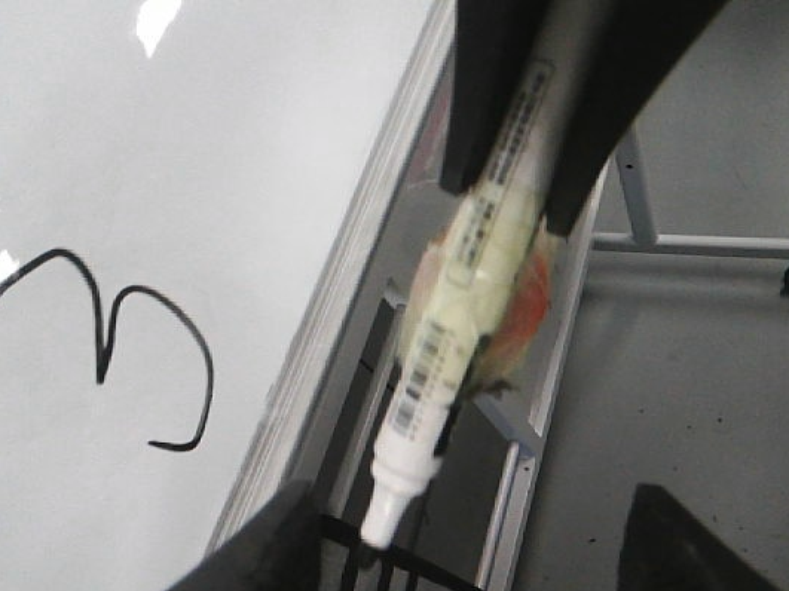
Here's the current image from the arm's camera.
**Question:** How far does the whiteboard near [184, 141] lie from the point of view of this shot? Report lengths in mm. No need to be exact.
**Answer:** Around 306 millimeters.

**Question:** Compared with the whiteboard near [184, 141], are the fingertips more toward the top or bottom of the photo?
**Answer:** Bottom.

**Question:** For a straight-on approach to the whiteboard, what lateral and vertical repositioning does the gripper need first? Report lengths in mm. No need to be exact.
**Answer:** 116 millimeters to the left, then 36 millimeters up.

